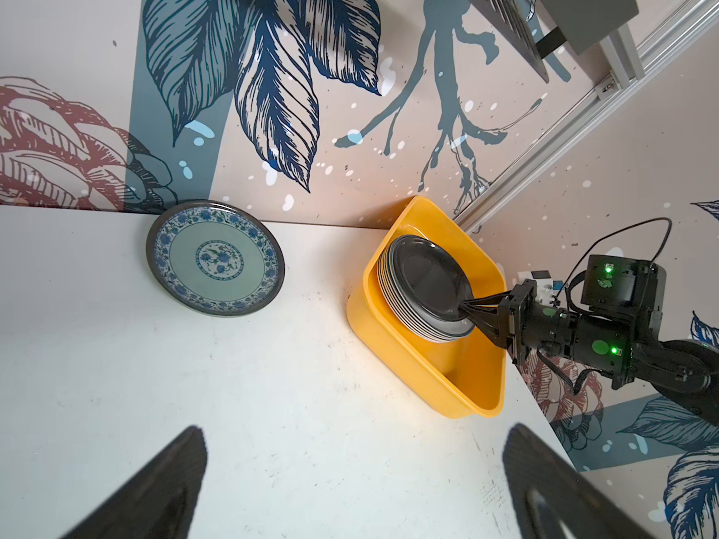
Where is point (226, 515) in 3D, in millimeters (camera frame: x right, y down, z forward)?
(-108, 186, 255)

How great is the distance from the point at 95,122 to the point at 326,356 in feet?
1.05

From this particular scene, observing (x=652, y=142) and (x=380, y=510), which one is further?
(x=652, y=142)

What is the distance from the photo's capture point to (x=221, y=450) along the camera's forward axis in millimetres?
276

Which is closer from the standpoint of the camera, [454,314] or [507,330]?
[507,330]

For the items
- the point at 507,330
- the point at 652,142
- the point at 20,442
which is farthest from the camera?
the point at 652,142

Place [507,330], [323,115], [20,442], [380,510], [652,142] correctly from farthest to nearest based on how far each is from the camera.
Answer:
[652,142] → [507,330] → [323,115] → [380,510] → [20,442]

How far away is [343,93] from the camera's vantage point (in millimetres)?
367

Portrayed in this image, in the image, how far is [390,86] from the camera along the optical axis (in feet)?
1.27

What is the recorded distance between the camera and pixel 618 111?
54.2cm

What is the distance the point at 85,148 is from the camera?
0.943 feet

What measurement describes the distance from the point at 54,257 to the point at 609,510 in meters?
0.39

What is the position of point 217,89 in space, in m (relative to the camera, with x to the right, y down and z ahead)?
(-0.141, -0.166, 0.301)

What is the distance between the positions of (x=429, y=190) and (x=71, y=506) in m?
0.60

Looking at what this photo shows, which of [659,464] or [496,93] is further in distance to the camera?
[659,464]

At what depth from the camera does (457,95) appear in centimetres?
44.2

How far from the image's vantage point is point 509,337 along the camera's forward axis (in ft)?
1.41

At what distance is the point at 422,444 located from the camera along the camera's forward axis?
0.40 metres

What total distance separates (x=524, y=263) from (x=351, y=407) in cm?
49.1

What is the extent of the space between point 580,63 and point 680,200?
0.25 metres

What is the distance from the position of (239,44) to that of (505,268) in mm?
631

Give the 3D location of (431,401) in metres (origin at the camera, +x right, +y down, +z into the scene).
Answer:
(0.096, 0.164, 0.425)

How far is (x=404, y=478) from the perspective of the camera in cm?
36.3
